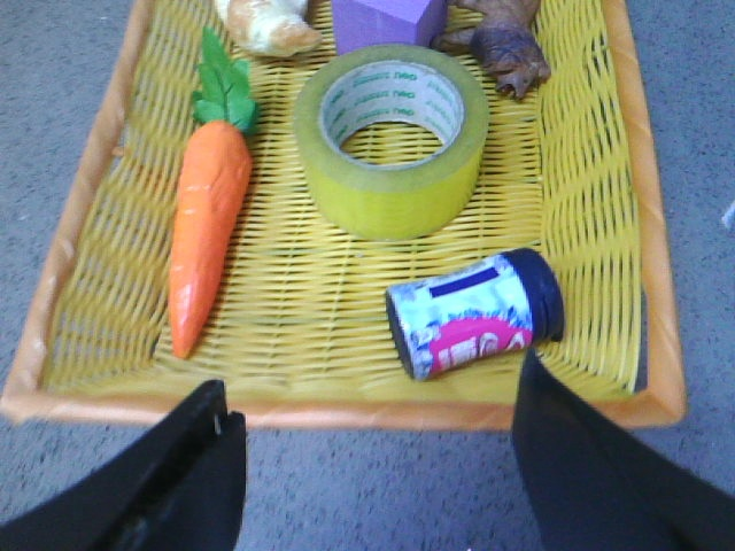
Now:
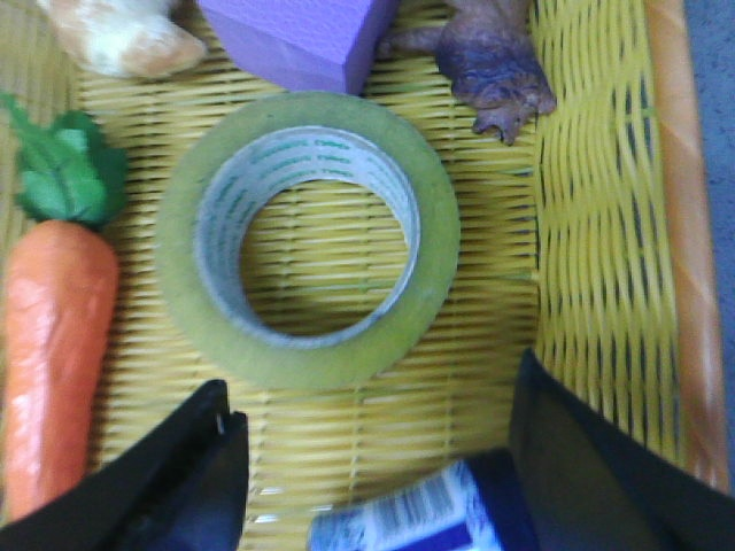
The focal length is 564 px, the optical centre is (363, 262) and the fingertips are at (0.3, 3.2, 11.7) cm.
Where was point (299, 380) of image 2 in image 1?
[384, 186]
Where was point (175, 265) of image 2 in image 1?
[306, 127]
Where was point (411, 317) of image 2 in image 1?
[458, 154]
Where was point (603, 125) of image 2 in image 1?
[579, 68]
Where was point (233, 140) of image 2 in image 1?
[344, 67]
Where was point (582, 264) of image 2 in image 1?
[571, 154]
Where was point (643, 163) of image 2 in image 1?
[604, 74]
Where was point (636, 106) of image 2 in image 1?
[598, 46]
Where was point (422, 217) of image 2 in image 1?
[464, 104]
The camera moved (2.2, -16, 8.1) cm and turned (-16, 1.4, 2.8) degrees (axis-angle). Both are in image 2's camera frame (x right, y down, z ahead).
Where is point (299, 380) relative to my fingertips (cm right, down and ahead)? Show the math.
Same point in image 1: (384, 186)
Lens distortion: small
Without the rotation = (384, 186) rotated by (16, -1.4, -2.8) degrees = (363, 14)
Disparity in y = 14 − 380 = -366 px
Pixels from centre = 14 − 262 = -248 px
Depth = (focal length × move down − pixels from centre × move ahead) ÷ disparity = (564 × (-16) − (-248) × 8.1) ÷ (-366) = (-9024 − (-2008.8)) ÷ (-366) = -7015.2 ÷ (-366) = 19.2 cm
Right of the camera = (x − centre x) × depth ÷ focal length = (299 − 363) × 19.2 ÷ 564 = -2.2 cm
Down from the camera = (y − centre y) × depth ÷ focal length = (380 − 262) × 19.2 ÷ 564 = 4.0 cm
From the fingertips = (right, down, depth) − fingertips = (-2.2, 4.0, 19.2) − (0.3, 3.2, 11.7) = (-2.5, 0.8, 7.5) cm
Between the fingers? no
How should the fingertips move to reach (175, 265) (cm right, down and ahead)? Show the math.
Same point in image 1: (306, 127)
Lens distortion: small
Without the rotation = (306, 127) rotated by (16, -1.4, -2.8) degrees = (273, -53)
Disparity in y = -53 − 265 = -318 px
Pixels from centre = -53 − 262 = -315 px
Depth = (focal length × move down − pixels from centre × move ahead) ÷ disparity = (564 × (-16) − (-315) × 8.1) ÷ (-318) = (-9024 − (-2551.5)) ÷ (-318) = -6472.5 ÷ (-318) = 20.4 cm
Right of the camera = (x − centre x) × depth ÷ focal length = (175 − 363) × 20.4 ÷ 564 = -6.8 cm
Down from the camera = (y − centre y) × depth ÷ focal length = (265 − 262) × 20.4 ÷ 564 = 0.1 cm
From the fingertips = (right, down, depth) − fingertips = (-6.8, 0.1, 20.4) − (0.3, 3.2, 11.7) = (-7.1, -3.1, 8.7) cm
Between the fingers? no
